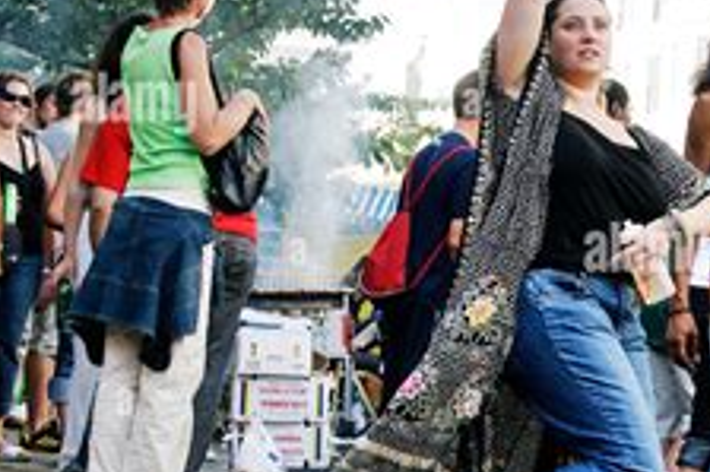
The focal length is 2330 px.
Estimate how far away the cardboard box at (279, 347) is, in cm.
1084.4
